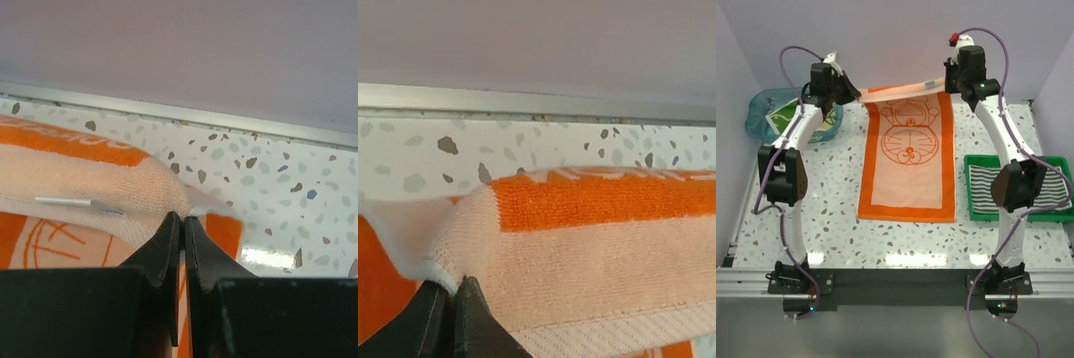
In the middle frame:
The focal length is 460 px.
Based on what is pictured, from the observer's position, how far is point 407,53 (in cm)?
33.3

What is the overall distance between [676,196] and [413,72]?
0.241m

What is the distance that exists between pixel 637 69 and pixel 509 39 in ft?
0.537

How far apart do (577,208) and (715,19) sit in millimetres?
297

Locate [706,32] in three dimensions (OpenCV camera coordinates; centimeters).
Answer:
(14.5, -12.7, 42.5)

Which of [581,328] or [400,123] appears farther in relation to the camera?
[400,123]

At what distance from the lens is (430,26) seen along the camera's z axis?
31.1 cm

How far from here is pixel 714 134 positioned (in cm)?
61.4

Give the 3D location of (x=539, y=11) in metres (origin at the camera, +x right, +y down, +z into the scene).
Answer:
(0.001, -0.117, 0.328)

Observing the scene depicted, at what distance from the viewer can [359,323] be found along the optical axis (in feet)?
0.966

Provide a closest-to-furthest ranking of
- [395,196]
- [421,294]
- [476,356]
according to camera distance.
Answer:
[476,356] → [421,294] → [395,196]

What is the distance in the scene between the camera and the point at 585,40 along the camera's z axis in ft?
1.265

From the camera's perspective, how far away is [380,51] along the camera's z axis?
323mm

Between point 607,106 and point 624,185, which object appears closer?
point 624,185

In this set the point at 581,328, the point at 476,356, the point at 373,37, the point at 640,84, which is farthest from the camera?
the point at 640,84

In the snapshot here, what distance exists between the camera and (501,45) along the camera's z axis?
0.358 meters

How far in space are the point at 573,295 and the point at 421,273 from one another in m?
0.065

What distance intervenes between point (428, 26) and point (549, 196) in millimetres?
190

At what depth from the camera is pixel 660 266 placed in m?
0.189

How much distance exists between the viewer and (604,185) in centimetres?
19.3

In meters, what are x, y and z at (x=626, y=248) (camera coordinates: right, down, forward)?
(0.035, 0.028, 0.186)

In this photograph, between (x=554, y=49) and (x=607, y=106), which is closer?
(x=554, y=49)

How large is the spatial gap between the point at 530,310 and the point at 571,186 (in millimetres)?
53
